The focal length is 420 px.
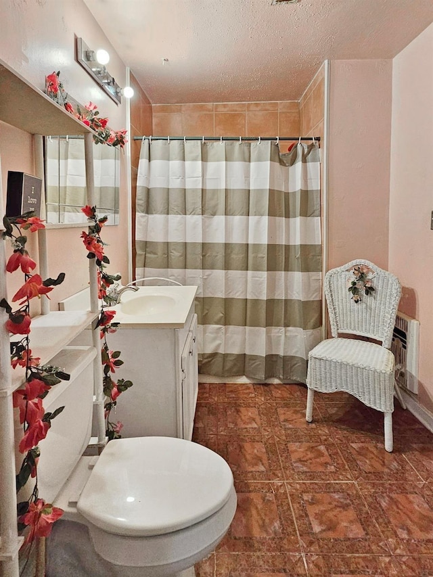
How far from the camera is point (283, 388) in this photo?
3178 millimetres

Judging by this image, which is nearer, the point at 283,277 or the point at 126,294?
the point at 126,294

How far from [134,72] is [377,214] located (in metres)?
1.99

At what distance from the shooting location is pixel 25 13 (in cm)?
145

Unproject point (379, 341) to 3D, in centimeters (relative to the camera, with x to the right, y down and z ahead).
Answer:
(111, 36, 288)

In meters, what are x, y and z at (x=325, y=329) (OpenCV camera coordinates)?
(0.81, 0.30, 3.15)

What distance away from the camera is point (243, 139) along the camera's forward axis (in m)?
3.11

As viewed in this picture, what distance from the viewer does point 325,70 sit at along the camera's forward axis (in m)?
2.89

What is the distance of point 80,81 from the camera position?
2002mm

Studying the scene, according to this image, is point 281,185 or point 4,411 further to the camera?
point 281,185

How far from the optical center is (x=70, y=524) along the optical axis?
121 cm

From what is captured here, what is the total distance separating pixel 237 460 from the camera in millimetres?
2203

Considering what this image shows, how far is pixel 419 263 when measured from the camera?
2.59 meters

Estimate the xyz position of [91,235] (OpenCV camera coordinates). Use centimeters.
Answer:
(-40, -17, 137)

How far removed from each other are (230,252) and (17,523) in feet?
8.01

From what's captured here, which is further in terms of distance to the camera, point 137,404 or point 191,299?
point 191,299

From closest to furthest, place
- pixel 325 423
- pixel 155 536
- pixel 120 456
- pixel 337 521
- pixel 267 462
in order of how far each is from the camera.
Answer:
pixel 155 536 < pixel 120 456 < pixel 337 521 < pixel 267 462 < pixel 325 423

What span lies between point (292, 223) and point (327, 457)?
65.0 inches

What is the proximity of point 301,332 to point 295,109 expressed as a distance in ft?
6.45

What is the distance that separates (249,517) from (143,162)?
7.77 feet

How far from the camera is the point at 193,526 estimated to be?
112 centimetres

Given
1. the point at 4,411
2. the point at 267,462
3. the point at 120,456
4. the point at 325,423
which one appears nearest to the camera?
the point at 4,411

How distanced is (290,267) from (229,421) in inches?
47.5
